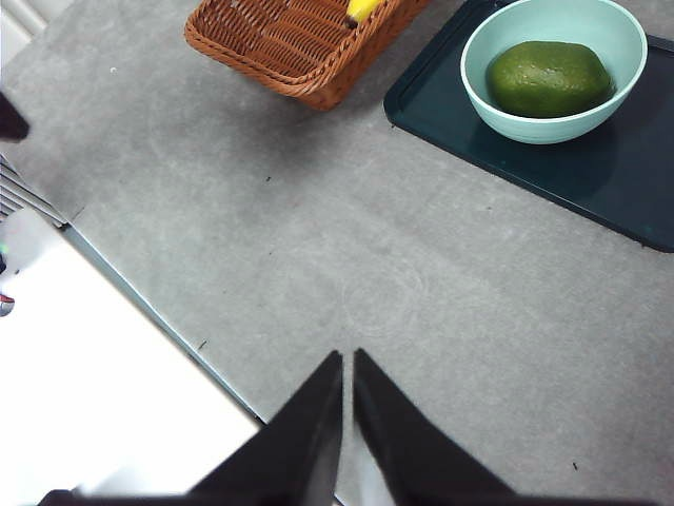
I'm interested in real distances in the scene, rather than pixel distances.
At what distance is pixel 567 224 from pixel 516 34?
0.508 ft

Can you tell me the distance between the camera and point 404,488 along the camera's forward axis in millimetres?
67

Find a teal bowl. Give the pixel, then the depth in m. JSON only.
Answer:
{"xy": [555, 125], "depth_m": 0.310}

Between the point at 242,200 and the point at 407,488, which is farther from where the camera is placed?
the point at 242,200

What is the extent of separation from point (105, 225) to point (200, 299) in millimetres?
149

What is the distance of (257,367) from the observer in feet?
1.174

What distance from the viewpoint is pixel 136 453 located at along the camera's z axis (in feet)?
1.164

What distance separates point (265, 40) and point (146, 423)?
1.266ft

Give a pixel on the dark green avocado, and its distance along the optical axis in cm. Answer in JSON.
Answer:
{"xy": [548, 79], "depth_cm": 33.2}

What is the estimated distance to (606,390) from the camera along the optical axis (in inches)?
11.33

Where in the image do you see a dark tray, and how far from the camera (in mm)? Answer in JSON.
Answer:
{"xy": [590, 174], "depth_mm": 345}

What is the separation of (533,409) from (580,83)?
219mm

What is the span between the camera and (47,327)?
16.95 inches

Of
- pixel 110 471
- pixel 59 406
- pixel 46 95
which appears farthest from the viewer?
pixel 46 95

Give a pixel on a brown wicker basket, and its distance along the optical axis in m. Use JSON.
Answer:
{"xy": [296, 43], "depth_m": 0.486}

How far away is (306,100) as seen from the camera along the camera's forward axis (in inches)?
16.44

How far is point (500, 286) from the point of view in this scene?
332 mm

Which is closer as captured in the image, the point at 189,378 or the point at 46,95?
the point at 189,378

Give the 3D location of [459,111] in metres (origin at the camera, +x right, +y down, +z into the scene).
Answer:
(0.097, -0.119, 0.404)

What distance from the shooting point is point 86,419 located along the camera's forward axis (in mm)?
379

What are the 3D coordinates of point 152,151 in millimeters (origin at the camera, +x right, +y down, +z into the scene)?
(-201, -104, 496)
